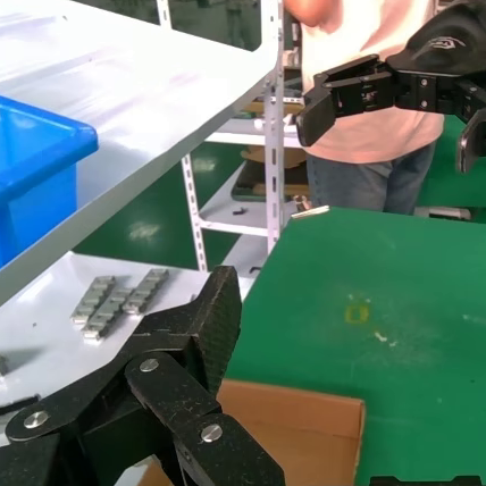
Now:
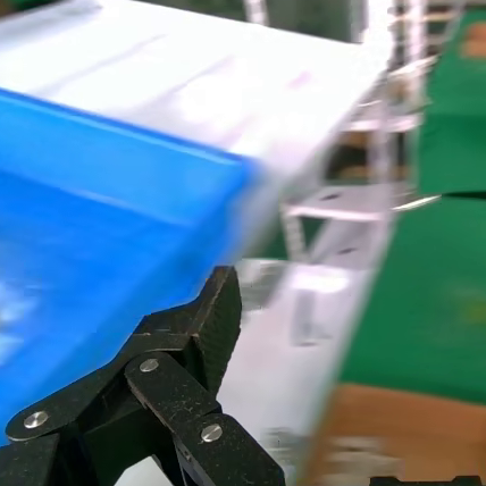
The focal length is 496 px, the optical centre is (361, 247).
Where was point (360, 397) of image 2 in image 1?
[227, 392]
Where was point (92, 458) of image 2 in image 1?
on the gripper
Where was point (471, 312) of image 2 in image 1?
[351, 314]
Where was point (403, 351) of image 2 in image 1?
[279, 349]
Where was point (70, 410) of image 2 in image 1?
on the gripper
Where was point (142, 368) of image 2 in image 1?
on the gripper
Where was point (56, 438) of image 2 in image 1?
on the gripper
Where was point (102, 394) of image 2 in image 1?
on the gripper
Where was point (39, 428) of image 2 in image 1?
on the gripper
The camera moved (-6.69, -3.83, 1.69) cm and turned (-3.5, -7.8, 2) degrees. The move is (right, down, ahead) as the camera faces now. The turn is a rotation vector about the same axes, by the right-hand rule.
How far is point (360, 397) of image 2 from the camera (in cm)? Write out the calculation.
In image 1: (227, 392)
Lens distortion: small
Corrected for the turn = (227, 392) rotated by (3.5, 7.8, -2) degrees = (303, 360)
Disparity in x = 303 − 360 = -57 px
Pixels from centre = 303 − 361 = -58 px
Depth = (focal length × move right − pixels from centre × move ahead) ÷ disparity = (496 × (-6.69) − (-58) × 1.69) ÷ (-57) = (-3318.24 − (-98.02)) ÷ (-57) = -3220.22 ÷ (-57) = 56.5 cm
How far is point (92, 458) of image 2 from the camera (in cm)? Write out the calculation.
In image 1: it moves with the camera, so can't triangulate
Estimated depth ≈ 9.8 cm
